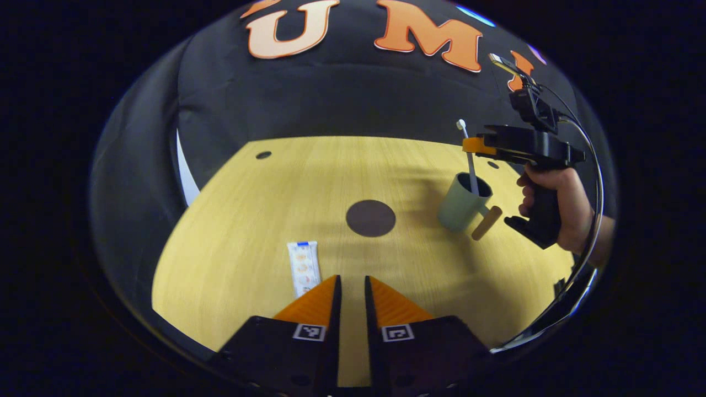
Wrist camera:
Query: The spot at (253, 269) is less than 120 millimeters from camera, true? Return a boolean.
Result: false
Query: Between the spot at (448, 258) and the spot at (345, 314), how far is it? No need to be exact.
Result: The Euclidean distance from the spot at (345, 314) to the spot at (448, 258) measures 193 millimeters.
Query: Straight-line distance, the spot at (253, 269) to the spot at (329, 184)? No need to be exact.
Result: The distance separating the spot at (253, 269) and the spot at (329, 184) is roughly 258 millimeters.
